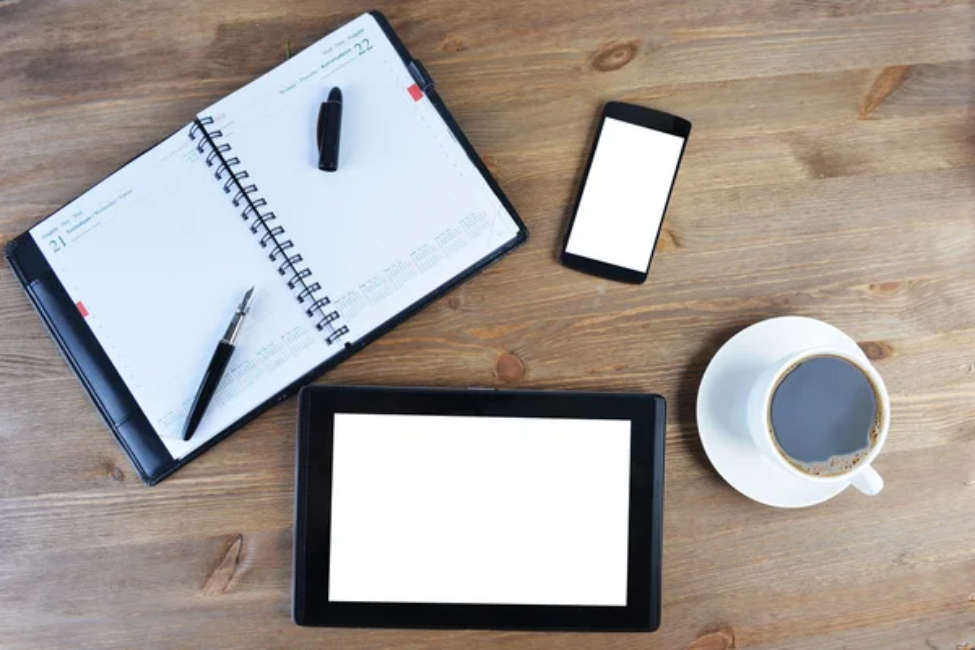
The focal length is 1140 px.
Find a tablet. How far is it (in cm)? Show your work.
Pixel: (478, 507)
Edge pixels: (296, 507), (660, 511)
Size in the image = √((660 - 296)² + (511 - 507)²) = 364 px
Real size ≈ 26.4 cm
Depth = focal length × real size / size in the image = 1140 × 26.4 / 364 = 82.7 cm
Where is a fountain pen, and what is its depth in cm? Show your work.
Pixel: (216, 366)
Edge pixels: (184, 439), (252, 286)
Size in the image = √((252 - 184)² + (439 - 286)²) = 167 px
Real size ≈ 12.1 cm
Depth = focal length × real size / size in the image = 1140 × 12.1 / 167 = 82.6 cm
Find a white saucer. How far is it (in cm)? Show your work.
Pixel: (733, 400)
Edge pixels: (749, 498), (767, 320)
Size in the image = √((767 - 749)² + (498 - 320)²) = 179 px
Real size ≈ 13.2 cm
Depth = focal length × real size / size in the image = 1140 × 13.2 / 179 = 84.1 cm
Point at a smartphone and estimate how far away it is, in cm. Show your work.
Pixel: (624, 192)
Edge pixels: (598, 275), (650, 109)
Size in the image = √((650 - 598)² + (275 - 109)²) = 174 px
Real size ≈ 13.2 cm
Depth = focal length × real size / size in the image = 1140 × 13.2 / 174 = 86.5 cm
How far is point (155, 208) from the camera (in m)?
0.84
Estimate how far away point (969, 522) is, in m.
0.87
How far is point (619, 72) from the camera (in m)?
0.88
